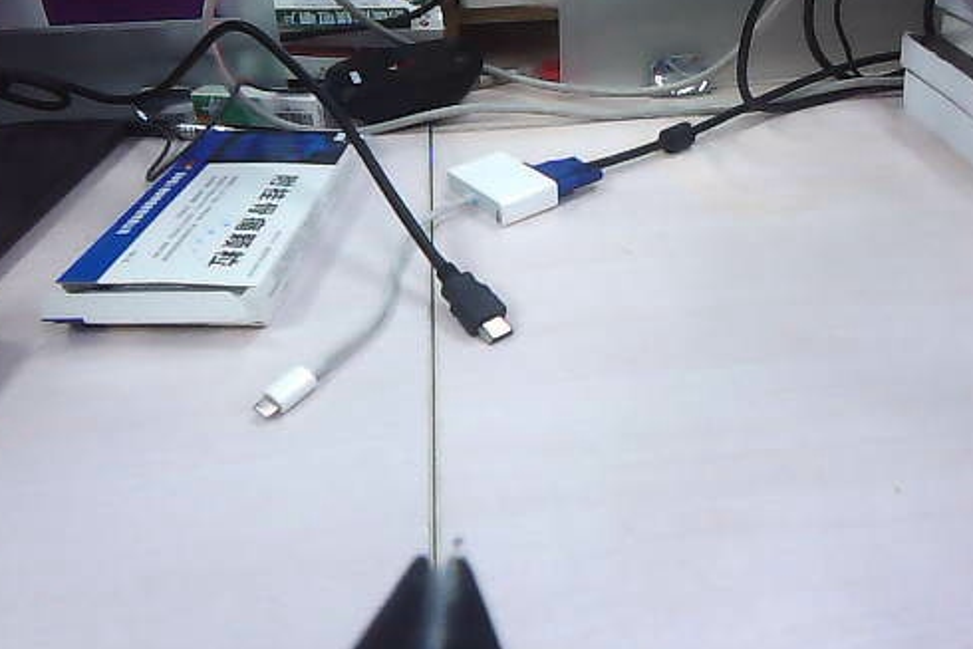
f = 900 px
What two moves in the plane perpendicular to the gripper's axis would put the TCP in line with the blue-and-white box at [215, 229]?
left by 15.3 centimetres; down by 14.4 centimetres
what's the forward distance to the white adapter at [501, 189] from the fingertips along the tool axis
38.8 centimetres
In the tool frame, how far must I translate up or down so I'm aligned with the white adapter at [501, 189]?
down by 14.6 centimetres
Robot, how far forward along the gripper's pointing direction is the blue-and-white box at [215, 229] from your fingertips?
33.6 centimetres
